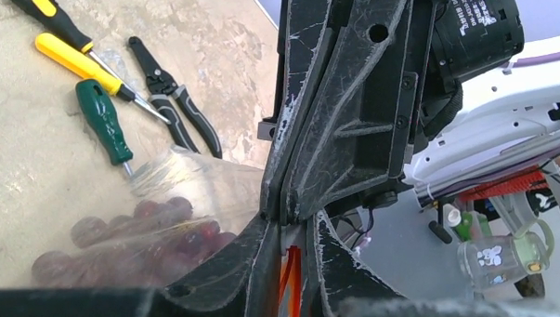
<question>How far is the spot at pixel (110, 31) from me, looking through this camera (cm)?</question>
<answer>Approximately 46.7cm</answer>
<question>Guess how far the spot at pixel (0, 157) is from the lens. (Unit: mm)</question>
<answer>Approximately 342mm</answer>
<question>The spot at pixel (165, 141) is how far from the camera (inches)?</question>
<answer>Approximately 18.2in</answer>
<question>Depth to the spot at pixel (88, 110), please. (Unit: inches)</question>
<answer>Approximately 15.5in</answer>
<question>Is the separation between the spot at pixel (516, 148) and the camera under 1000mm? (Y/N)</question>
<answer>Y</answer>
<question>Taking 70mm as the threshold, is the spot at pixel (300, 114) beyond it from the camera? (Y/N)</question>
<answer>Y</answer>
